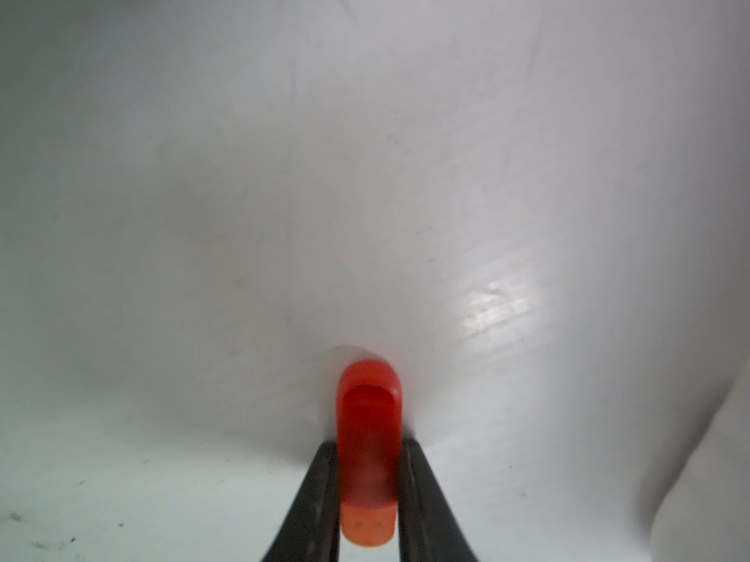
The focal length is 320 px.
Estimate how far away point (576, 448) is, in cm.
9.2
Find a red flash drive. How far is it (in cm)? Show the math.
Location: (370, 391)
Edge pixels: (338, 453), (400, 453)
Size in the image = 400 − 338 = 62 px
Physical size ≈ 1.6 cm
Depth = focal length × physical size / size in the image = 320 × 1.6 / 62 = 8.3 cm
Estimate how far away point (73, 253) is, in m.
0.070
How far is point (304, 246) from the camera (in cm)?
6.9
